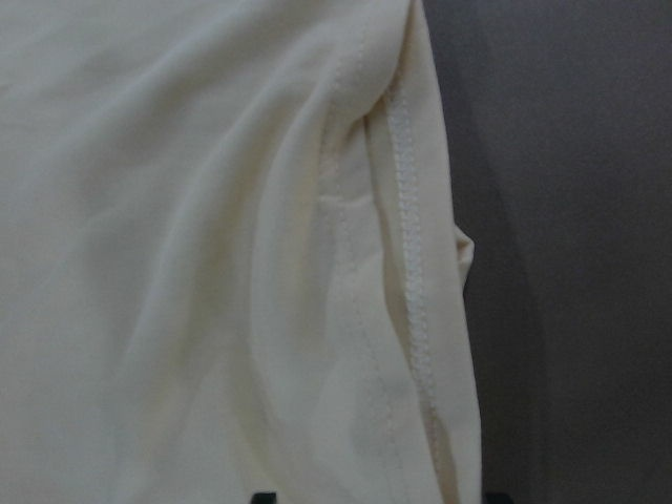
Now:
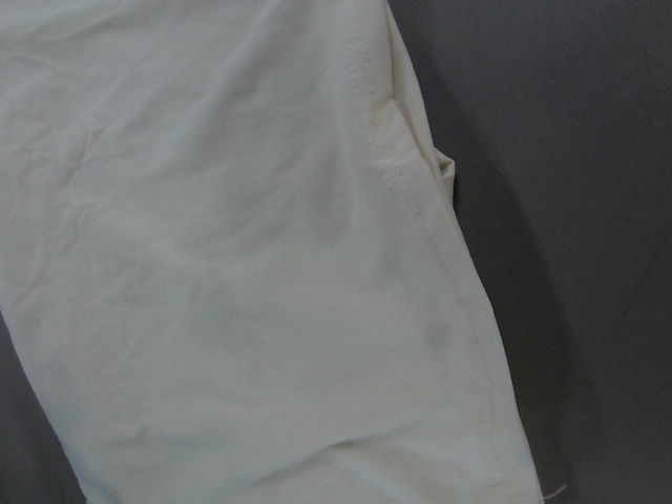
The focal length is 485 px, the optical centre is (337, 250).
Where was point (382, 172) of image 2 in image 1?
[381, 237]
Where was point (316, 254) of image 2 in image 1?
[268, 322]
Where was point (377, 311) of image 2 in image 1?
[336, 416]
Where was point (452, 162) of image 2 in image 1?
[470, 243]
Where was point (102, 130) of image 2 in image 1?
[5, 89]
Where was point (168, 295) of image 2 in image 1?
[46, 332]
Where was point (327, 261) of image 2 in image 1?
[280, 335]
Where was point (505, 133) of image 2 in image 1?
[545, 224]
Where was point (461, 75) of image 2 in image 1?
[504, 138]
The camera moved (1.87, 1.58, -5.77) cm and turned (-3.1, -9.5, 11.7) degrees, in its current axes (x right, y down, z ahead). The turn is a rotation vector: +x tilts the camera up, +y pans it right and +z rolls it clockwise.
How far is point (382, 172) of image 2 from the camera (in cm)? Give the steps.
Same point in image 1: (381, 237)
Lens distortion: small
Without the rotation = (381, 237) rotated by (3.1, 9.5, -11.7) degrees = (457, 193)
Shift in x = 457 - 382 = 75 px
Pixels from centre = 457 - 337 = 120 px
Depth = (focal length * move right - pixels from centre * move ahead) / shift = (485 * 1.87 - 120 * (-5.77)) / 75 = (906.95 - (-692.4)) / 75 = 1599.35 / 75 = 21.3 cm
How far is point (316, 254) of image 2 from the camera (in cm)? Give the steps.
Same point in image 1: (268, 322)
Lens distortion: small
Without the rotation = (268, 322) rotated by (3.1, 9.5, -11.7) degrees = (362, 299)
Shift in x = 362 - 316 = 46 px
Pixels from centre = 362 - 337 = 25 px
Depth = (focal length * move right - pixels from centre * move ahead) / shift = (485 * 1.87 - 25 * (-5.77)) / 46 = (906.95 - (-144.25)) / 46 = 1051.2 / 46 = 22.9 cm
